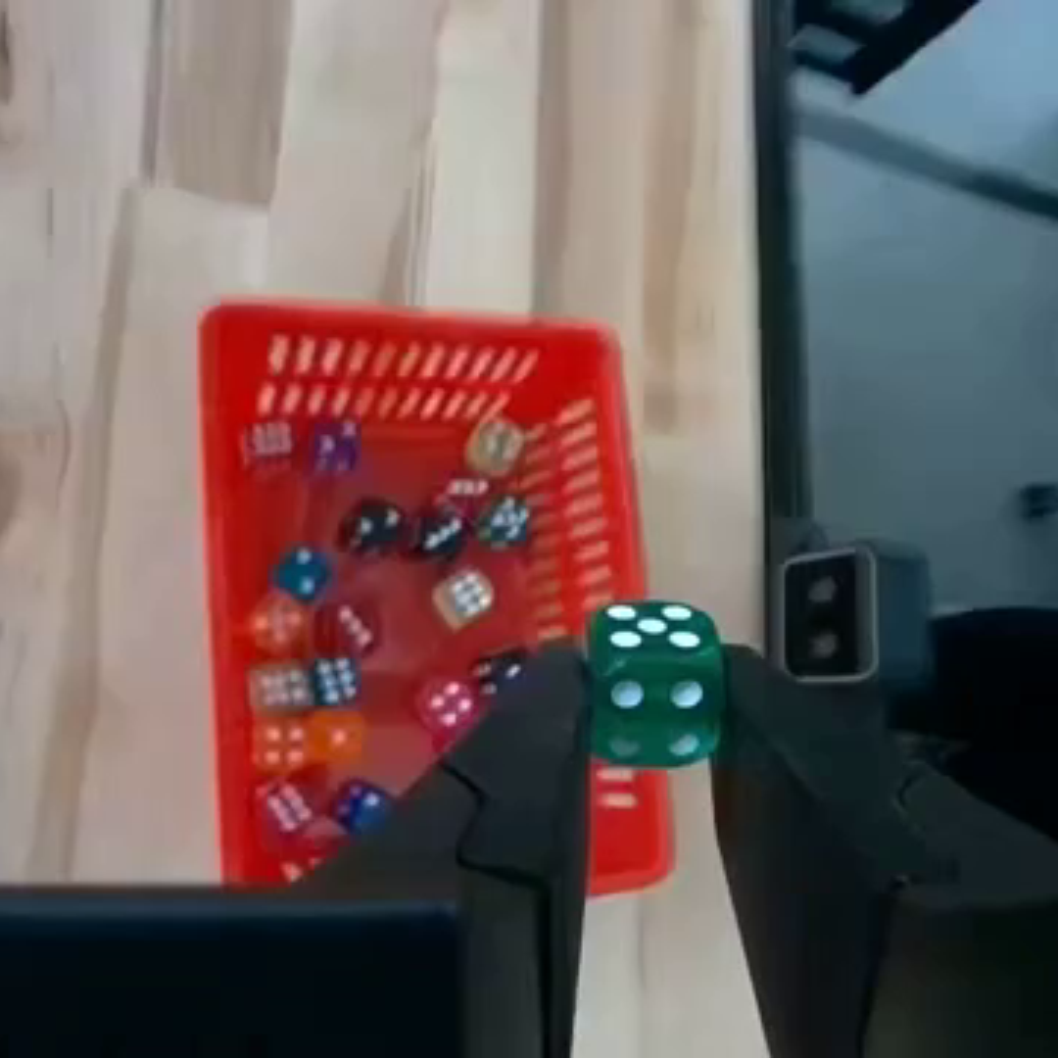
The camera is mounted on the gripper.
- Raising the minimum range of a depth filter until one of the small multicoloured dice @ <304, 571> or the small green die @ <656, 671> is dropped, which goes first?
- The small green die
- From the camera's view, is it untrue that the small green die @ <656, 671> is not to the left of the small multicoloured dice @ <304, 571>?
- No
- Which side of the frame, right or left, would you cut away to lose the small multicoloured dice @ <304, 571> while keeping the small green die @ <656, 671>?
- Left
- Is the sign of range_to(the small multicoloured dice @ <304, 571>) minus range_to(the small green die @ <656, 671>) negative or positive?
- Positive
